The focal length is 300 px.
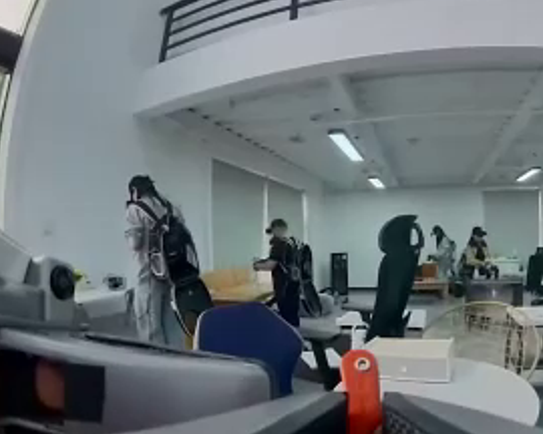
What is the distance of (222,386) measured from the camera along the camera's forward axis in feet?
0.351

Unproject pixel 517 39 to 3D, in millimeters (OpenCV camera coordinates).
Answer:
(1563, -1304, 1486)

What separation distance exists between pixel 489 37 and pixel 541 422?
8.301ft

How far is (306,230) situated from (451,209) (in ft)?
9.058

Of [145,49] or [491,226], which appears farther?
[491,226]

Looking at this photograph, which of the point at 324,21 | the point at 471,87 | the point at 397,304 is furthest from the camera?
the point at 471,87

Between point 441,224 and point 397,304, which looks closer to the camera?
point 397,304

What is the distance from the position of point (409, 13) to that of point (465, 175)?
11.654 feet

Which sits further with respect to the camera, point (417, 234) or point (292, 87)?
point (292, 87)

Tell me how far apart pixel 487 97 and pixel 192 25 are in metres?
3.260

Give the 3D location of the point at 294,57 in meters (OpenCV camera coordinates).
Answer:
(0.127, -1.230, 2.260)

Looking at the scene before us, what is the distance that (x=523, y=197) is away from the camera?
13.853ft

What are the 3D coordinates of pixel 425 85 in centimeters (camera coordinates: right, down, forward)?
(146.2, -138.1, 268.9)

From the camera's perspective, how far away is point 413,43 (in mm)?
1836

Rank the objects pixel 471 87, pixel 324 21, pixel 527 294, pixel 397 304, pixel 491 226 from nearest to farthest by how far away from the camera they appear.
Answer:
pixel 397 304, pixel 324 21, pixel 471 87, pixel 527 294, pixel 491 226

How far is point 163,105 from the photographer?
9.796 ft

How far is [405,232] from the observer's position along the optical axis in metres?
1.208

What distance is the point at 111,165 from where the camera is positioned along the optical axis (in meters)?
2.937

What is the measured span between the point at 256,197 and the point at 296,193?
47.40 inches

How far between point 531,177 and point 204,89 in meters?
5.376

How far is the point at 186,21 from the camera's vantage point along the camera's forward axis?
10.506 feet

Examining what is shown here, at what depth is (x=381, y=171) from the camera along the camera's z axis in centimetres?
482.1

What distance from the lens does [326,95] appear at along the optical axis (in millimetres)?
3175
